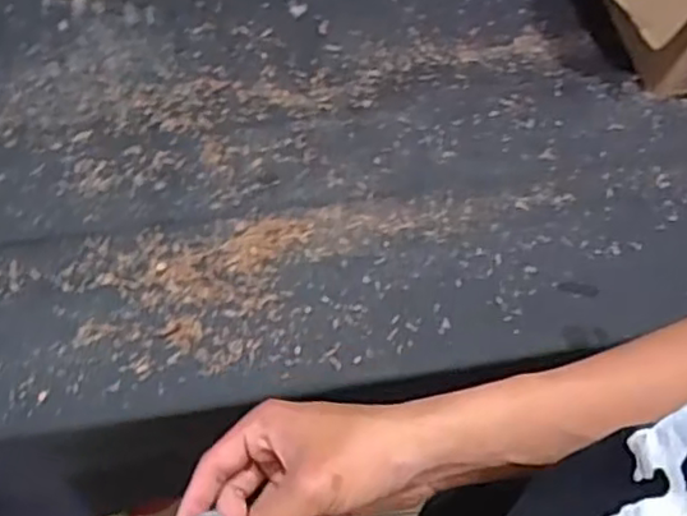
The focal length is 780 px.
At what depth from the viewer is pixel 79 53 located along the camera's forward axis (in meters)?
0.648

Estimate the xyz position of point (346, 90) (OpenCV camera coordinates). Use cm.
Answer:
(0.1, -14.3, 68.2)

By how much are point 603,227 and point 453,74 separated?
185mm

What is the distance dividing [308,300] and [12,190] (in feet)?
0.775

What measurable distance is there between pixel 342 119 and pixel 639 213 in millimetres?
243

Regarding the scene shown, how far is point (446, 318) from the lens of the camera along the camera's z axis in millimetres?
581

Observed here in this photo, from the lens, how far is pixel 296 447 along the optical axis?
409mm

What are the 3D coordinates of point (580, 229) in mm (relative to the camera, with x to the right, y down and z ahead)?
(179, -21, 636)

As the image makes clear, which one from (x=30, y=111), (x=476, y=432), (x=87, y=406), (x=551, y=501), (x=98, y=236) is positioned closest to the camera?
(x=551, y=501)

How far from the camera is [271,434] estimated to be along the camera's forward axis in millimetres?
427

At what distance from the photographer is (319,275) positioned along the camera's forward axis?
0.578 m

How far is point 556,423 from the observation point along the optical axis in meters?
0.418

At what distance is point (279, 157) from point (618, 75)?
0.308 metres

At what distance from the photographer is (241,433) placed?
433 millimetres

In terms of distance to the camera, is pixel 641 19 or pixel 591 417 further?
pixel 641 19

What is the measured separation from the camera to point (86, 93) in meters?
0.642

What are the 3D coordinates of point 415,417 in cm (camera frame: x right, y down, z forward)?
(3.6, 8.3, 41.3)

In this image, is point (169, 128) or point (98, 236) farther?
point (169, 128)

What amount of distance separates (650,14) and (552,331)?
254mm

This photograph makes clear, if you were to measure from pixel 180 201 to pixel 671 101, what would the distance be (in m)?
0.416

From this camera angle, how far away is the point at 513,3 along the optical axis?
757 mm

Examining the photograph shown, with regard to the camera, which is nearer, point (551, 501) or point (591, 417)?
point (551, 501)

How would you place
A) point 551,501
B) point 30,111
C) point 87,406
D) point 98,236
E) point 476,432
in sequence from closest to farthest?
1. point 551,501
2. point 476,432
3. point 87,406
4. point 98,236
5. point 30,111
